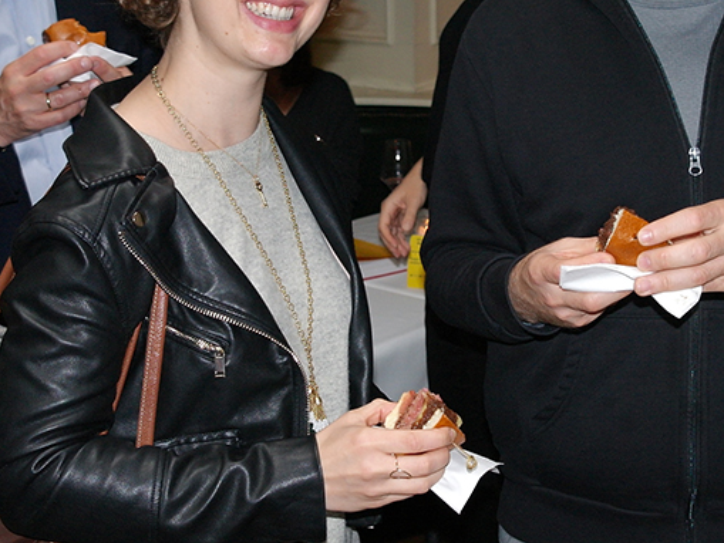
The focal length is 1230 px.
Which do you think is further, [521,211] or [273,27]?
[521,211]

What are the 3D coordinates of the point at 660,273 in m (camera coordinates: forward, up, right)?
(1.28, 0.00, 0.32)

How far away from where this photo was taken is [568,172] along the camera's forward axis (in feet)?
4.92

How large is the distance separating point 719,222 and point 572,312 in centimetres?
19

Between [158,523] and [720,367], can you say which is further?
[720,367]

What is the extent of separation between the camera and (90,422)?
122 cm

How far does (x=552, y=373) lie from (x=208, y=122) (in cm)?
52

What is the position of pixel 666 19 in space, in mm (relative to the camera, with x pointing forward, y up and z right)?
(1543, 324, 391)

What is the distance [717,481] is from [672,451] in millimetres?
65

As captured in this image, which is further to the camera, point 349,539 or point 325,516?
point 349,539

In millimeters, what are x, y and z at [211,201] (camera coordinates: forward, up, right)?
(1370, 79, -167)

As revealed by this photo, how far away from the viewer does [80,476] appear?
1191 millimetres

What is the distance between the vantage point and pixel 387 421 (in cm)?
125

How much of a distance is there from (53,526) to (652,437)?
2.30ft

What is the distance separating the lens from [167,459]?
122 cm

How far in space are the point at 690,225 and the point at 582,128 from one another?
27 centimetres

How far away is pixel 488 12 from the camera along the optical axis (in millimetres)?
1597

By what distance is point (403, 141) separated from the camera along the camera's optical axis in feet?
11.1

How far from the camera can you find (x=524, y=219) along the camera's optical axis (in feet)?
5.17

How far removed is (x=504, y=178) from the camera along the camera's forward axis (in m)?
1.58

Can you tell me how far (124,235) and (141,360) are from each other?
14 cm
